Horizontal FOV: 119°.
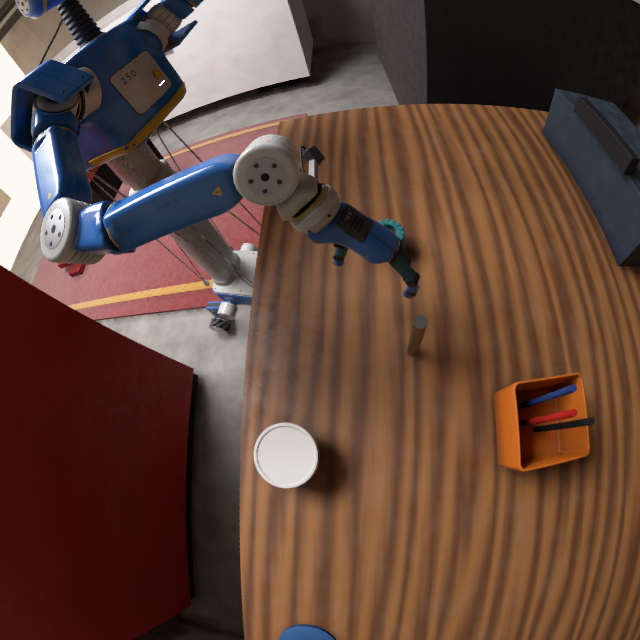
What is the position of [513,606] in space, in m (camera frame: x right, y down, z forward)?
(0.339, 0.502, 0.290)

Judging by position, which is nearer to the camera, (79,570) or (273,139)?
(273,139)

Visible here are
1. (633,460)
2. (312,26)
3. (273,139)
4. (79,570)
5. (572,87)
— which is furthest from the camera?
(312,26)

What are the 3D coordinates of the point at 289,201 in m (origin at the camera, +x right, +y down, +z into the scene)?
(-0.032, -0.125, 0.307)

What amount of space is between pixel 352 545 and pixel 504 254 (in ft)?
2.016

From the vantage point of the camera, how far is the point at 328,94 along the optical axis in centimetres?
254.3

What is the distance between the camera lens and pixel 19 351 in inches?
23.78

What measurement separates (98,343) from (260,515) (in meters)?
0.915

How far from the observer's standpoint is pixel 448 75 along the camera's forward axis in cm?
97.3

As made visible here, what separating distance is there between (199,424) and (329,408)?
1306 millimetres

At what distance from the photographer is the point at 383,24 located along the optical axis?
157.0 centimetres

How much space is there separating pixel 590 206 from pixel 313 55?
4332 millimetres

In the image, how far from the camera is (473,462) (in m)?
0.421

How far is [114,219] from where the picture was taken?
301 millimetres

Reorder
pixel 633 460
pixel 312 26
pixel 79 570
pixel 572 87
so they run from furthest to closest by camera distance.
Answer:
pixel 312 26, pixel 572 87, pixel 79 570, pixel 633 460

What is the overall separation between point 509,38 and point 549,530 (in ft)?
5.397

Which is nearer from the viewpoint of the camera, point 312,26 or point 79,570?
point 79,570

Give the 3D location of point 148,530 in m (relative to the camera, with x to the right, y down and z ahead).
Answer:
(-0.764, 0.937, 0.992)

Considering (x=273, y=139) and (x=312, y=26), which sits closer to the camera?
(x=273, y=139)

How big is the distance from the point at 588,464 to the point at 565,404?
14.2 cm

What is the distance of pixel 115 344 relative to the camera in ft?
3.400

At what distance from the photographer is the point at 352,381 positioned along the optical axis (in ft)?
1.697

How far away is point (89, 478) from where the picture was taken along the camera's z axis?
30.86 inches
